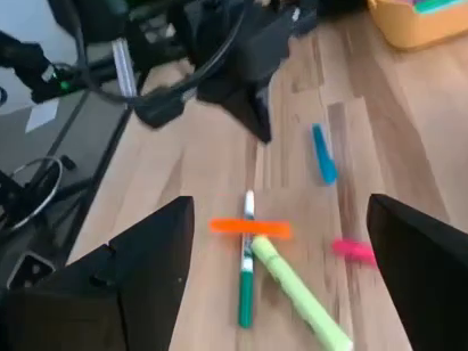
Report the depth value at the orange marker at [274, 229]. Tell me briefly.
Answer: Depth: 13.8 in.
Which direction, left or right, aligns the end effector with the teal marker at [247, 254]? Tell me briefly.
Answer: Confirmed: left.
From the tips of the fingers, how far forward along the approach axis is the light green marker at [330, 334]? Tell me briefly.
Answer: 4.0 in ahead.
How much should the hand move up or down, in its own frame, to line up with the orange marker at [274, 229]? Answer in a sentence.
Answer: The gripper's vertical error to the orange marker at [274, 229], expressed in its own frame, is 5.6 in down.
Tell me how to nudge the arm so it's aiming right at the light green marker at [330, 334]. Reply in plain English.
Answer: Needs 1.8 in right and 6.3 in down to point at the light green marker at [330, 334].
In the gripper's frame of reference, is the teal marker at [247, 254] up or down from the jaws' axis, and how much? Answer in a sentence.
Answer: The TCP, moving up or down in gripper coordinates to center on the teal marker at [247, 254], needs to go 6.1 in down.
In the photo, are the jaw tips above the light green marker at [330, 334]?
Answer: Yes.
